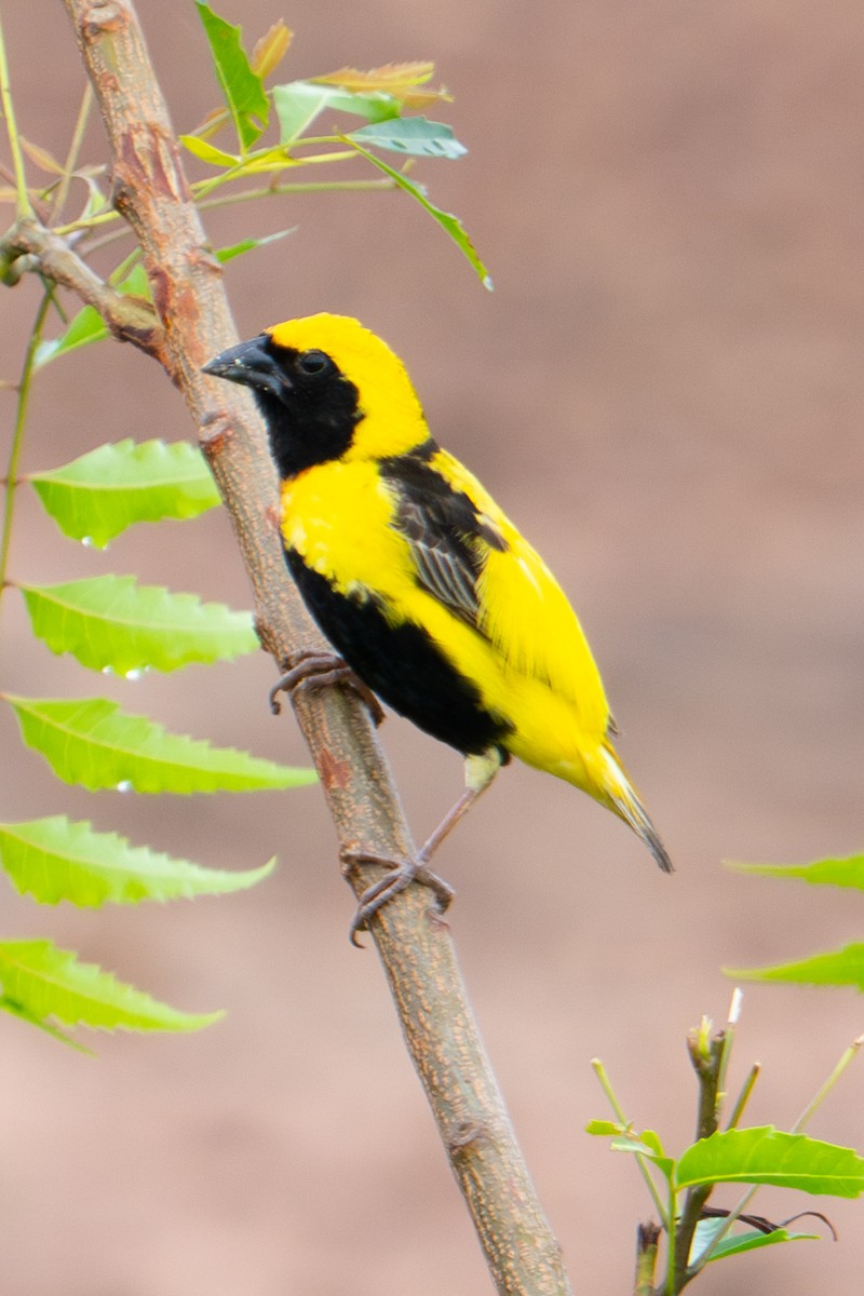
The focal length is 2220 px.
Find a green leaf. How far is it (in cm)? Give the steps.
Position in the image: (135, 624)
Endpoints: (28, 611), (257, 640)
Size in pixels = √((257 − 28)² + (640 − 611)²) = 231 px
True size ≈ 3.8 cm
Depth = focal length × true size ÷ size in pixels = 2220 × 3.8 ÷ 231 = 36.5 cm
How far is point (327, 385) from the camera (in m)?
0.429
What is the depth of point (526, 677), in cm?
41.6
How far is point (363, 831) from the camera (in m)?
0.355
